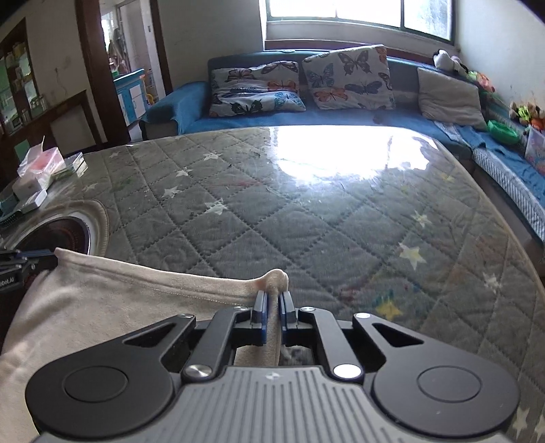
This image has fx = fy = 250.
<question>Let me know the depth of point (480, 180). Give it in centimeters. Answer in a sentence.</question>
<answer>The distance between the lens and point (480, 180) is 107.7 cm.</answer>
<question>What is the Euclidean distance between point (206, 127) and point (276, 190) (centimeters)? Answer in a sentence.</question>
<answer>The distance from point (206, 127) to point (276, 190) is 123.6 cm.</answer>
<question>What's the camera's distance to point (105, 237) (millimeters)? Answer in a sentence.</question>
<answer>Relative to the camera, point (105, 237) sits at a depth of 235 mm.</answer>
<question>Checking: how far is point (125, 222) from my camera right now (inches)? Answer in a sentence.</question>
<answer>The distance from the camera to point (125, 222) is 9.8 in.</answer>
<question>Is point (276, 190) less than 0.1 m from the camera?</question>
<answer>No.</answer>
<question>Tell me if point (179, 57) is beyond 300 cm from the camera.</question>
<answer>No.</answer>
